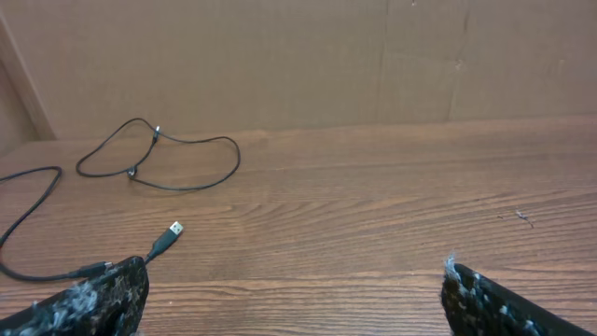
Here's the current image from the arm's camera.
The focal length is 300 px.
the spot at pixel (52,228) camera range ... 38.0 cm
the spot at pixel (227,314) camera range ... 26.6 cm
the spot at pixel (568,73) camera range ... 57.9 cm
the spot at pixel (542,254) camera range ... 30.6 cm
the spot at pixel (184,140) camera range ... 58.9 cm
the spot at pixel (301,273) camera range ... 30.2 cm
